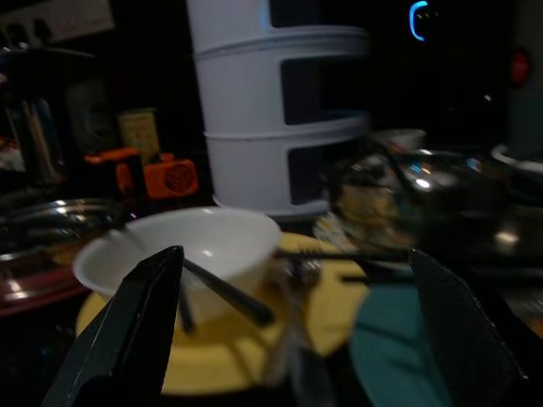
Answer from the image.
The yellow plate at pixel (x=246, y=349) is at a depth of 9.3 in.
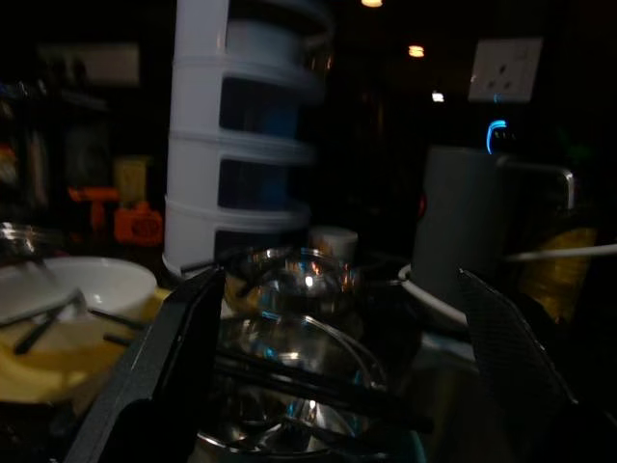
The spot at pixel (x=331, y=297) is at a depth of 16.0 in.
